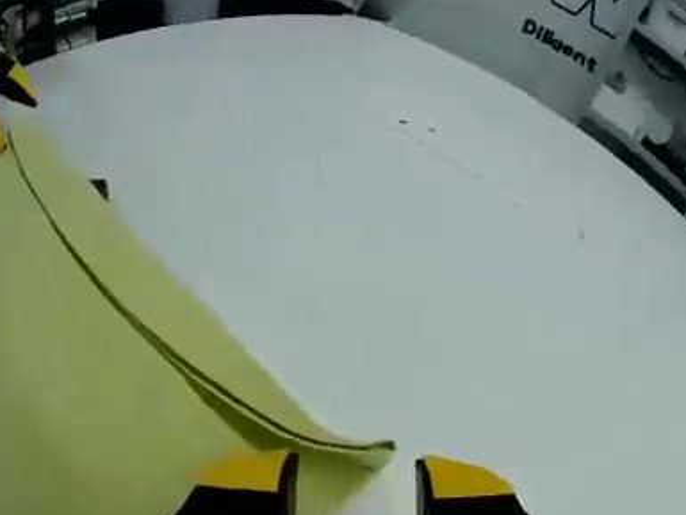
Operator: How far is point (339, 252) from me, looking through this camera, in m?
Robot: 0.226m or so.
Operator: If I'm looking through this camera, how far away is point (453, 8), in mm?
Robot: About 2001mm from the camera.
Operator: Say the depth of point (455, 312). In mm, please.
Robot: 216mm from the camera.
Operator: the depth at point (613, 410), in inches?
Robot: Looks like 7.5in.
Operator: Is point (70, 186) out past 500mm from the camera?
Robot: no
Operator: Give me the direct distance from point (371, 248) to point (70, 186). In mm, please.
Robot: Just about 211mm.
